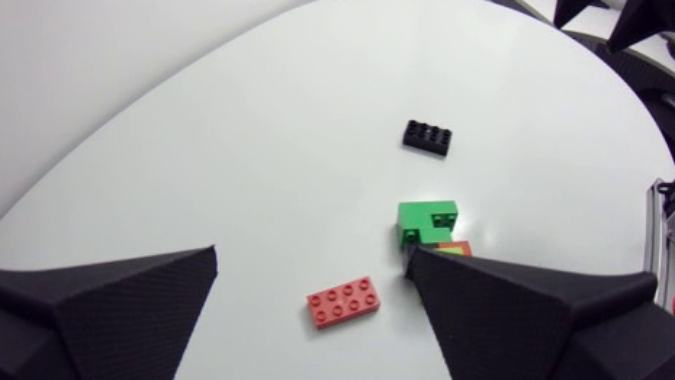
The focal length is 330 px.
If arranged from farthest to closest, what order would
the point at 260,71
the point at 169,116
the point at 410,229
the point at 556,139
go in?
1. the point at 260,71
2. the point at 169,116
3. the point at 556,139
4. the point at 410,229

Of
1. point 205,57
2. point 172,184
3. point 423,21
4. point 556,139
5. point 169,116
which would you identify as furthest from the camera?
point 423,21

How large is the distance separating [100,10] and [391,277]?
2.025 ft

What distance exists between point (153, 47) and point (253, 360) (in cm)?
58.7

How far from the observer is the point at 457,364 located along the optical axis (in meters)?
0.080

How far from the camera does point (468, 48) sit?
0.603 metres

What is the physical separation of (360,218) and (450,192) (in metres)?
0.117

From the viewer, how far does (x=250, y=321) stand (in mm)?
303

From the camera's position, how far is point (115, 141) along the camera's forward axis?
0.474 metres

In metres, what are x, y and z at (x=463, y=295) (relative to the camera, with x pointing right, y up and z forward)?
(0.033, -0.028, 0.079)

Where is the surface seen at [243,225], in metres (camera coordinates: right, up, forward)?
(-0.109, -0.042, 0.371)

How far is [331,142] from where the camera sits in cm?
44.7

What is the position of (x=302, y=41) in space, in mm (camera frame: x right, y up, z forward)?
(-69, 306, 631)

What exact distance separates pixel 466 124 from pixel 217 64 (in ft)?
1.580

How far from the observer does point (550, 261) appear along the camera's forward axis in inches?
12.70

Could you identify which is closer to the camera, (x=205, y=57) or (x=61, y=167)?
(x=61, y=167)

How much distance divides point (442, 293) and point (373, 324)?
0.759 feet

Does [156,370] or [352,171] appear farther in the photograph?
[352,171]

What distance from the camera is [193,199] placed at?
396mm

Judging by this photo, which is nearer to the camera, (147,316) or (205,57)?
(147,316)

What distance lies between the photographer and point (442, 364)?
27.0cm

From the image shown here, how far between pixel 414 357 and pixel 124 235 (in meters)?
0.371

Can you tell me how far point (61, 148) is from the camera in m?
0.458
